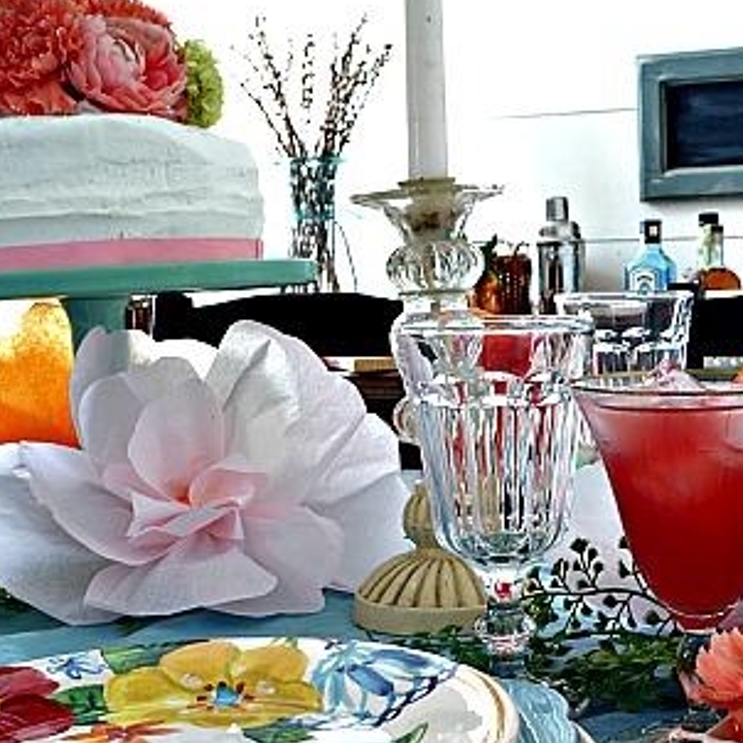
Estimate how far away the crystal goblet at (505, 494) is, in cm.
71.5
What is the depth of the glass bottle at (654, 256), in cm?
309.6
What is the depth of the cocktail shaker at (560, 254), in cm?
321.1
